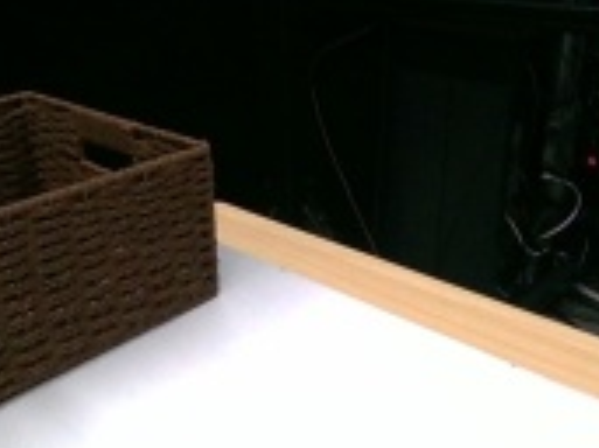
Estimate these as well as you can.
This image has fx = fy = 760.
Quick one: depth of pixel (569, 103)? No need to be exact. Around 6 feet.
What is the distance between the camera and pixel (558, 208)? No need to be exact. Around 6 feet.
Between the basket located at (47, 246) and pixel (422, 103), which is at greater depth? Pixel (422, 103).
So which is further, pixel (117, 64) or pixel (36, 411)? Pixel (117, 64).
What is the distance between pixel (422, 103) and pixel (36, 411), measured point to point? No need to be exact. Around 4 feet.
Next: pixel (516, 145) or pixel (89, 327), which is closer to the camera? Pixel (89, 327).
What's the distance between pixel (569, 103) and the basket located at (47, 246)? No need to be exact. Around 5 feet.
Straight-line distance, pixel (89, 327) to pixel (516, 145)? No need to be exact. Around 4 feet.
